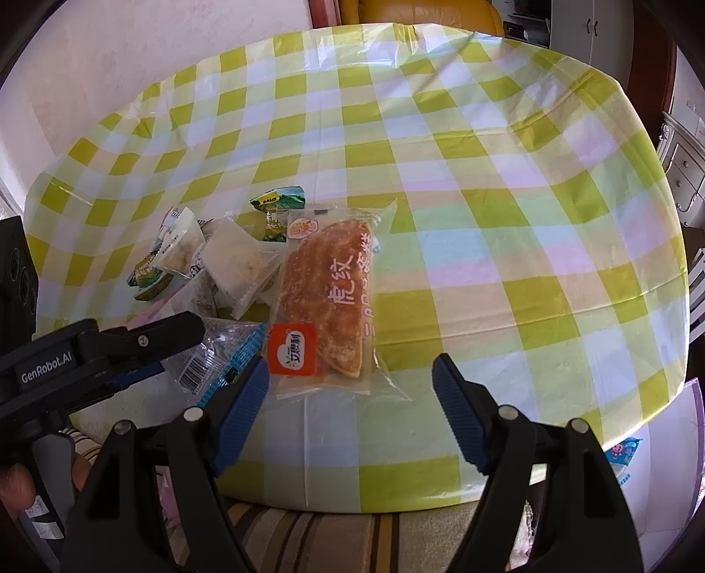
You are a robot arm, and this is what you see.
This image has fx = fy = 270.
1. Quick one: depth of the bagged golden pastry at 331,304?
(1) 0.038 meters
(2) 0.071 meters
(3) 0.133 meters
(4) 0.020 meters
3
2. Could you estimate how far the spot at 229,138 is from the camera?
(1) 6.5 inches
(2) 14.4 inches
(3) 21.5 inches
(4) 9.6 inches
2
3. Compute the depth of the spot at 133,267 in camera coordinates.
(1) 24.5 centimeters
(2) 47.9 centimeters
1
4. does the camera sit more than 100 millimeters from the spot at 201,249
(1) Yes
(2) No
1
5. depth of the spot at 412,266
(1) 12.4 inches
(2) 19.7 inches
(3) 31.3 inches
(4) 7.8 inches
4
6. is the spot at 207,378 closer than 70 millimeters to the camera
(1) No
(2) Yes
1
